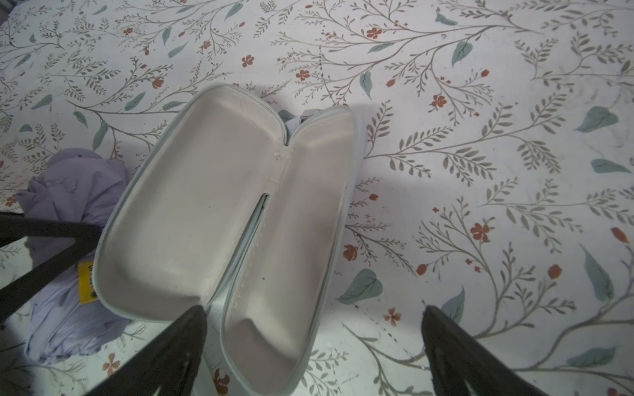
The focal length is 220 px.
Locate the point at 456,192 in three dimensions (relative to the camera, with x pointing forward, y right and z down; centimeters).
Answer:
(17.8, 11.5, -0.1)

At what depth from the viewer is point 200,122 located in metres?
0.184

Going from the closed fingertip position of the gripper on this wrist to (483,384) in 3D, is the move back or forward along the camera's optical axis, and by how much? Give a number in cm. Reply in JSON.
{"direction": "back", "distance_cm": 3.2}

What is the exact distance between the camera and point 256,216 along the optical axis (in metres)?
0.197

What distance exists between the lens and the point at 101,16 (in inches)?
13.70

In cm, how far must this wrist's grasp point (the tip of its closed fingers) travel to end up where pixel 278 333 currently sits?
8.7

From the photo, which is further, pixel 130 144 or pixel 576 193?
pixel 130 144

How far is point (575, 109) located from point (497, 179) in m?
0.092

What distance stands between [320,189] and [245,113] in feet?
0.317

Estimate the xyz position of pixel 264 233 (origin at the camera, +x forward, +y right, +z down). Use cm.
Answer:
(19.0, -4.3, 3.2)

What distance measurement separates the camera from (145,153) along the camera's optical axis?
0.242m

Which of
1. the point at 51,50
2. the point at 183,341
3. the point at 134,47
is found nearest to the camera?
the point at 183,341

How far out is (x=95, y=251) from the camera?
0.157 metres

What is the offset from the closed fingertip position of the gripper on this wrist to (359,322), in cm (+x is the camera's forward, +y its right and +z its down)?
(6.4, 3.2, 3.6)

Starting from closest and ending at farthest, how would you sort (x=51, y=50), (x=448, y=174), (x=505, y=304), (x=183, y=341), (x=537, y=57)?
(x=183, y=341) → (x=505, y=304) → (x=448, y=174) → (x=537, y=57) → (x=51, y=50)

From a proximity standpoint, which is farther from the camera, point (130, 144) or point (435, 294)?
point (130, 144)

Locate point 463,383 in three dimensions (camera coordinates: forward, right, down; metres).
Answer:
(0.079, 0.053, 0.063)

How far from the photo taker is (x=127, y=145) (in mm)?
251

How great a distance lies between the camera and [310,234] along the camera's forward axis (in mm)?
185

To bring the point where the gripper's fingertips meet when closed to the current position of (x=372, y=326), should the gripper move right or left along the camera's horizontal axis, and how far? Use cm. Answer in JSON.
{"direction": "right", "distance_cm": 4.1}

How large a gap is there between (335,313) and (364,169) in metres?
0.111

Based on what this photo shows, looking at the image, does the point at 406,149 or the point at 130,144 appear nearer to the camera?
the point at 406,149

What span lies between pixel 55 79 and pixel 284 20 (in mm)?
337

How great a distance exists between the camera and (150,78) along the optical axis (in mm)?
282

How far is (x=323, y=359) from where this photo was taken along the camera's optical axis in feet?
0.511

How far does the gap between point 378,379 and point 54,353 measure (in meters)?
0.218
